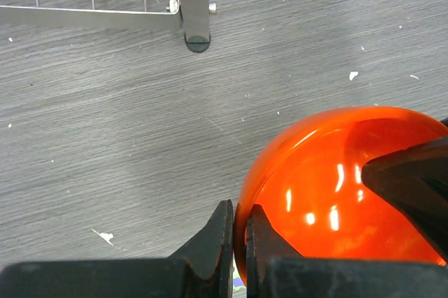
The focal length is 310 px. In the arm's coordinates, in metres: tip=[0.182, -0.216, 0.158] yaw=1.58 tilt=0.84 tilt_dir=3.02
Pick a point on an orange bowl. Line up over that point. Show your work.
Orange bowl: pixel (335, 221)
Spot straight below the gripper: (217, 186)
Error right in the image ≈ 0.057 m
Error up in the image ≈ -0.010 m
Image right, in the arm's axes = (cos(yaw), sin(yaw)) = (cos(1.58), sin(1.58)) = (-0.009, 1.000)
Image up, in the arm's axes = (-sin(yaw), cos(yaw)) = (-1.000, -0.009)
Move = error right × image right + error up × image up = 0.057 × (-0.009, 1.000) + (-0.010) × (-1.000, -0.009) = (0.009, 0.057) m
Target = tip + move = (0.182, -0.216) + (0.009, 0.057) = (0.191, -0.159) m
Distance to move = √(0.009² + 0.057²) = 0.058 m
Lined up before the move (within 0.02 m)? 0.058 ≥ 0.02, so no
